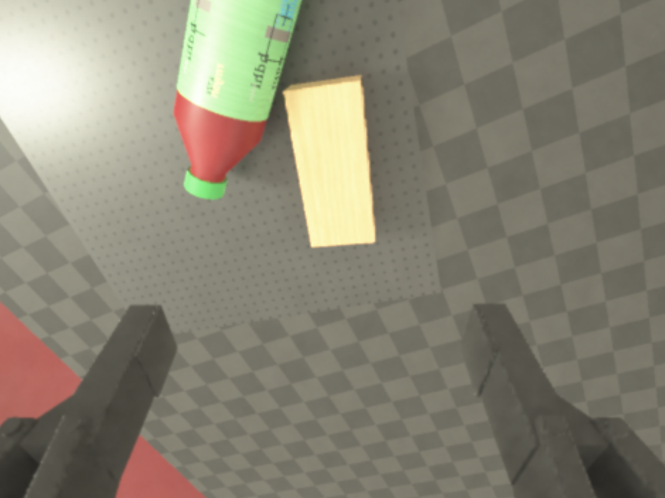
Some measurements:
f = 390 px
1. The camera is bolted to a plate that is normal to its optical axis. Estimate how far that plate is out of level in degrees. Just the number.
30
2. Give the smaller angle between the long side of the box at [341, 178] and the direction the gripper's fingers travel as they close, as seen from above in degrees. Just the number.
83
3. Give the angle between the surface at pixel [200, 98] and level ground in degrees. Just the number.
13
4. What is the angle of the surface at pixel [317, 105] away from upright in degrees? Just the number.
90
